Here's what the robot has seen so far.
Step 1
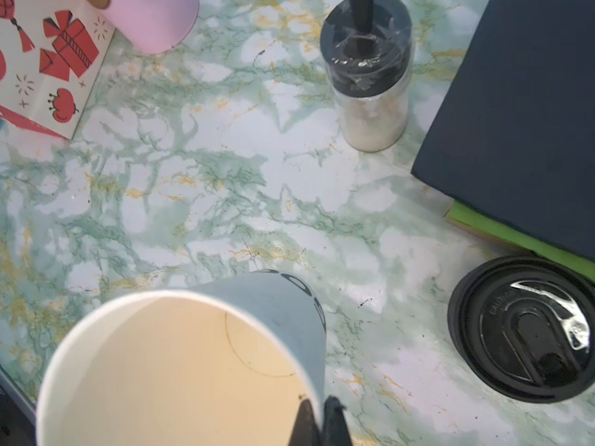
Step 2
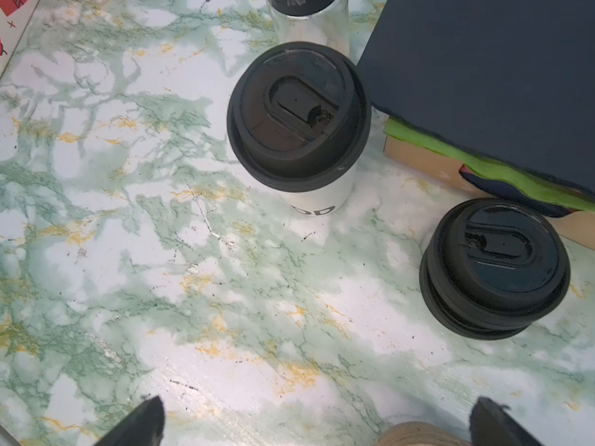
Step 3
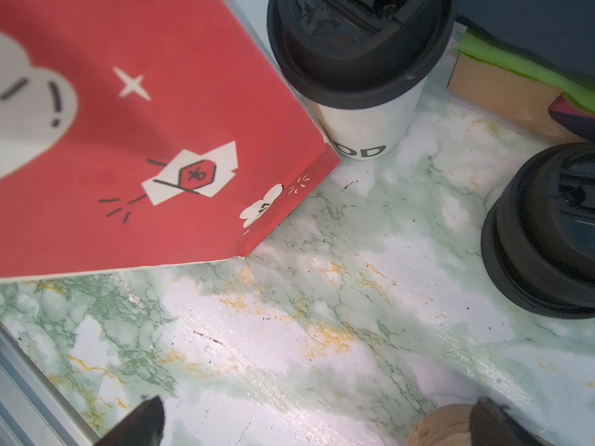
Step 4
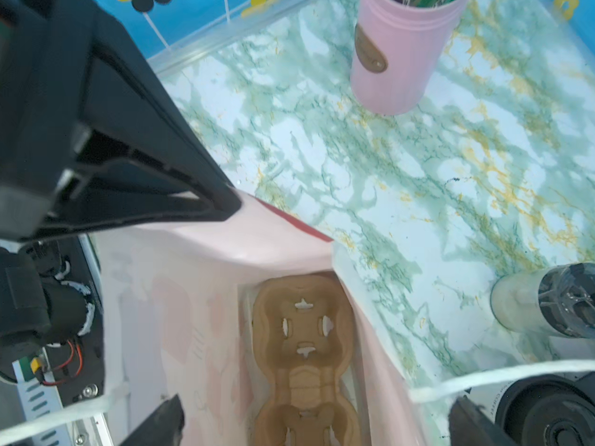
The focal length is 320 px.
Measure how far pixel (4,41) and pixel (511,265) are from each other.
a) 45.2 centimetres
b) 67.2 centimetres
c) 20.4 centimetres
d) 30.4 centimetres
a

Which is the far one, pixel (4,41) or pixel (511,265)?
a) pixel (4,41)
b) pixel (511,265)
b

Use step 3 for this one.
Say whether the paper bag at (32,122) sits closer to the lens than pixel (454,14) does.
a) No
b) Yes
b

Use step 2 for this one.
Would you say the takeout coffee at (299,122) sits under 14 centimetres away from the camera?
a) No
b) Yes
a

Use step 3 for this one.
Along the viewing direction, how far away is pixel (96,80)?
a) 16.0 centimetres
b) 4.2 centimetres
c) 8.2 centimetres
c

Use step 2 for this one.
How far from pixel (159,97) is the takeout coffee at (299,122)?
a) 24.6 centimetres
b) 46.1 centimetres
a

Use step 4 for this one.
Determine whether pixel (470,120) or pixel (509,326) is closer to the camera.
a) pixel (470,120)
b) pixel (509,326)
b

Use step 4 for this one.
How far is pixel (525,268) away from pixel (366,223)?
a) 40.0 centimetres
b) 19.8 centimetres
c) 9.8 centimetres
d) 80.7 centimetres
b

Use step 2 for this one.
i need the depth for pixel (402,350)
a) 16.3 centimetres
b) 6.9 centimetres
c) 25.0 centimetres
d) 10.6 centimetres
c

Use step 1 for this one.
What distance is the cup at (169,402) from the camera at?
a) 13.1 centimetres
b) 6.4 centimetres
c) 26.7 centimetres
a

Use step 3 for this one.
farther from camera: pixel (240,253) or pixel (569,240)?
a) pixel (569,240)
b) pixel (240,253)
b

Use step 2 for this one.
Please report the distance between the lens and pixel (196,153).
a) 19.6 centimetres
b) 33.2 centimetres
b

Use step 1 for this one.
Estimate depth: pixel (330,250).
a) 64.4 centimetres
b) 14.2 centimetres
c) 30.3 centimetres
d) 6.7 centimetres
c

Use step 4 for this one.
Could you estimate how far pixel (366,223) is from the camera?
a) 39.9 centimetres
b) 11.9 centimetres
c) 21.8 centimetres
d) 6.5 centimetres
a

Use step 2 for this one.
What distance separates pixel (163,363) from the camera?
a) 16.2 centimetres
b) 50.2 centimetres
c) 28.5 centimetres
c

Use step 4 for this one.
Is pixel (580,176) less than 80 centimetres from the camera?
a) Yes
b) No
a

